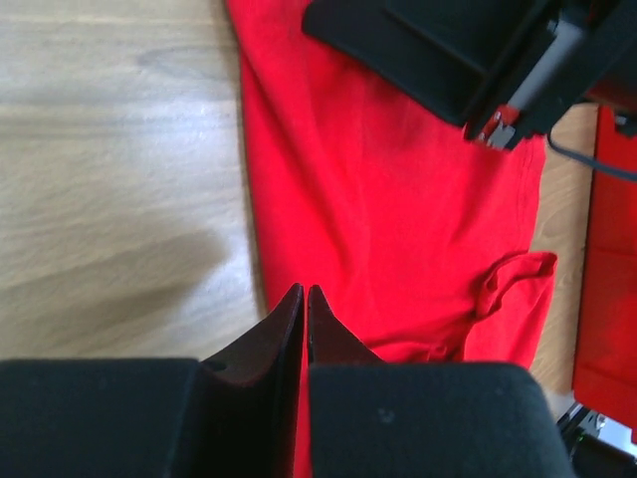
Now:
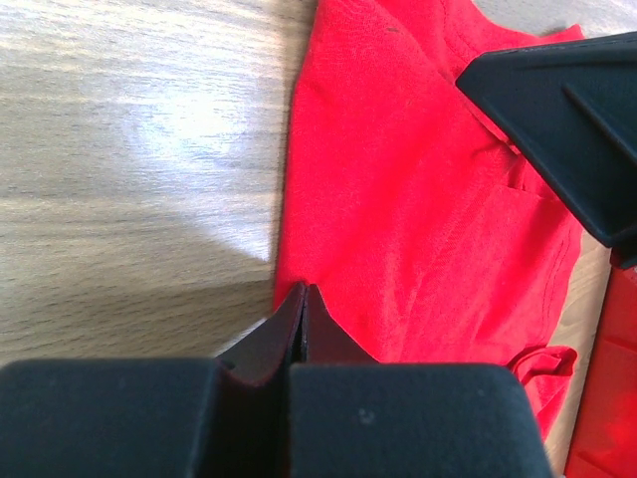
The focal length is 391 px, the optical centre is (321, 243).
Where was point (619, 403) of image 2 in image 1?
[613, 309]
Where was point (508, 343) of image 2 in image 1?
[484, 248]
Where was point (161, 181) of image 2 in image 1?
[127, 90]
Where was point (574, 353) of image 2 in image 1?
[554, 256]
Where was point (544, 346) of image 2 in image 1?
[524, 252]
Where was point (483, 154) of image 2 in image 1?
hidden
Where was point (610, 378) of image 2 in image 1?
[603, 287]
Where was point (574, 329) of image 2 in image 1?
[560, 241]
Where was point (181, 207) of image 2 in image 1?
[148, 113]
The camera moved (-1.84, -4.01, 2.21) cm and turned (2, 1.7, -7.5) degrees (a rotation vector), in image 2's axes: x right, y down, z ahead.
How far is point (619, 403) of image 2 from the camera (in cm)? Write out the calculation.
Match in image 1: (613, 309)
Lens distortion: small
Without the rotation = (613, 309) rotated by (-2, -1.7, 7.5) degrees = (586, 358)
Parallax in y = 358 - 403 = -45 px
Pixels from centre = 358 - 243 = 115 px
Depth = (focal length * move down - pixels from centre * move ahead) / parallax = (391 * (-4.01) - 115 * 2.21) / (-45) = (-1567.91 - 254.15) / (-45) = -1822.06 / (-45) = 40.5 cm
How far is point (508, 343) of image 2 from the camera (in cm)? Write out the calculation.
Match in image 1: (484, 248)
Lens distortion: small
Without the rotation = (484, 248) rotated by (-2, -1.7, 7.5) degrees = (468, 282)
Parallax in y = 282 - 343 = -61 px
Pixels from centre = 282 - 243 = 39 px
Depth = (focal length * move down - pixels from centre * move ahead) / parallax = (391 * (-4.01) - 39 * 2.21) / (-61) = (-1567.91 - 86.19) / (-61) = -1654.1 / (-61) = 27.1 cm
